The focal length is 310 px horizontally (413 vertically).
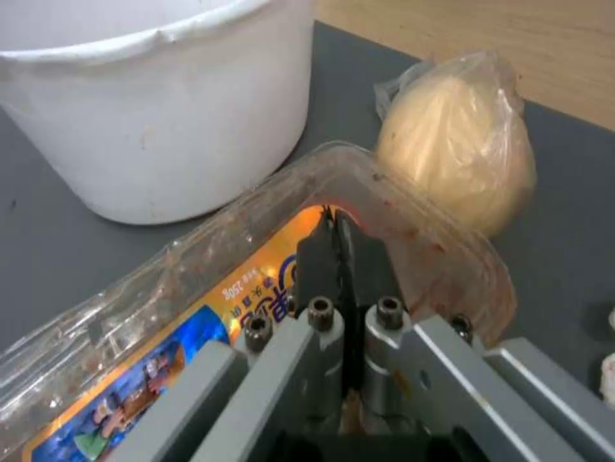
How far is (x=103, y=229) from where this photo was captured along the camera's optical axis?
0.670 ft

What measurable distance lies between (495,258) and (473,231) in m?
0.017

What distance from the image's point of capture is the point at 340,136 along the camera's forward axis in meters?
0.242

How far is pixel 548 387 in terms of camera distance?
0.064 metres

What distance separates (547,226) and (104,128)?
235 mm

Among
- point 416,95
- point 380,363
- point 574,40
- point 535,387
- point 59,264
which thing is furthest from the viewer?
point 574,40

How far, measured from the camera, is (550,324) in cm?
14.1

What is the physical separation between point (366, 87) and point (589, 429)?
25.5 cm

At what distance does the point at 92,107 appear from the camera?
0.141 m

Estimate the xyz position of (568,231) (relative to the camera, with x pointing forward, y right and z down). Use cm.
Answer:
(16.8, 14.2, 0.2)

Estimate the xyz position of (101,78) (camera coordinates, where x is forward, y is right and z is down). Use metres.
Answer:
(0.134, -0.090, -0.049)

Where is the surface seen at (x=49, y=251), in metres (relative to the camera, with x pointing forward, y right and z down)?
(0.198, -0.166, 0.011)

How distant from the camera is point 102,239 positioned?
0.654 ft

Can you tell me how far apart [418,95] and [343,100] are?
12.3 centimetres

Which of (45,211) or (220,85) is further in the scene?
(45,211)

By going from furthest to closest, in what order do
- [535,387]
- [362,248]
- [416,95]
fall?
[416,95] > [362,248] > [535,387]

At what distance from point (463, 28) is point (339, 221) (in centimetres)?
30.4

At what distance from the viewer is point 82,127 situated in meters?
0.148

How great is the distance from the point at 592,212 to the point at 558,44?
0.184 m

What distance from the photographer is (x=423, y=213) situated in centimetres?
15.4

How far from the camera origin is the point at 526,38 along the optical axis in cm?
30.2

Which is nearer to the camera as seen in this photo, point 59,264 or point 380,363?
point 380,363

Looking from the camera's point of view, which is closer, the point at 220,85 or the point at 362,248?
the point at 362,248
